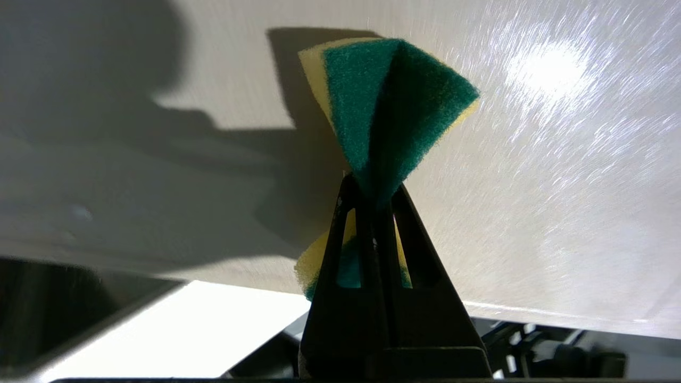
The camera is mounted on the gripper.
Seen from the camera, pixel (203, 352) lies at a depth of 27.5 cm.
